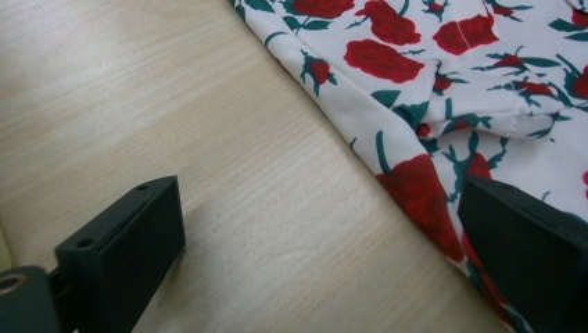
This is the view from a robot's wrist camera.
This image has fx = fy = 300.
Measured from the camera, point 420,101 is 0.105 m away.
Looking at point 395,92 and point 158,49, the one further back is point 158,49.
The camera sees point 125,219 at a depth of 0.064 m.
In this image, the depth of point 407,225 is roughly 0.101 m.
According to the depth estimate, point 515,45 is 0.143 m from the camera.
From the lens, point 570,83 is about 0.129 m away.
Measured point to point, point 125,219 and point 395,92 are 0.093 m apart.
